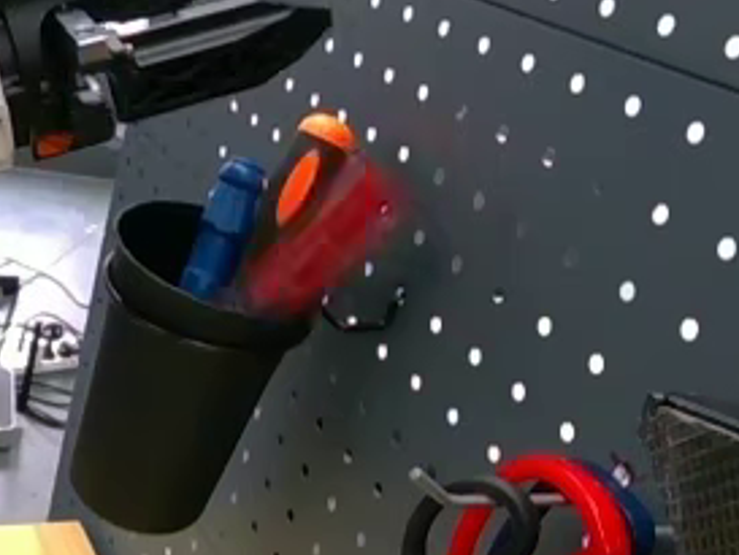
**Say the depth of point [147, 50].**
12.1 inches

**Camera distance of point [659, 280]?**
11.8 inches

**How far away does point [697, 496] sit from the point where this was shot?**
4.0 inches

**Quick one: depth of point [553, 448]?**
12.9 inches

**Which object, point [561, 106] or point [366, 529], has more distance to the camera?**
point [366, 529]

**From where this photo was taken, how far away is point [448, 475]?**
14.6 inches

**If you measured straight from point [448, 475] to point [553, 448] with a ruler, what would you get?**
2.1 inches

